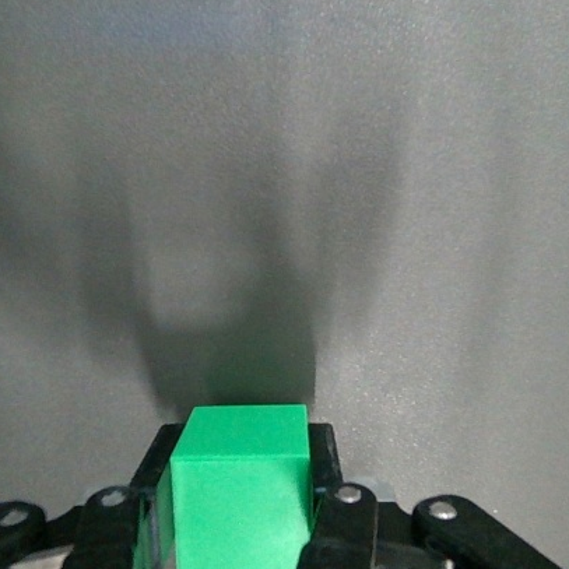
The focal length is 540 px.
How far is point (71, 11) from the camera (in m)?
0.140
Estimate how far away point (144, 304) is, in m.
0.165
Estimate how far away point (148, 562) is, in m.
0.122
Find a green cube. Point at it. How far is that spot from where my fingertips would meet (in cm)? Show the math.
Where the fingertips would meet: at (247, 479), depth ≈ 16.4 cm
Green cube: at (242, 513), depth ≈ 12.9 cm
Forward = object depth - fingertip depth = 12.9 - 16.4 = -3.5 cm
Right of the fingertips ≈ 0.1 cm
Down from the fingertips ≈ -0.5 cm
Straight-line distance = √(forward² + right² + down²) = √((-3.5)² + 0.1² + (-0.5)²) = 3.5 cm
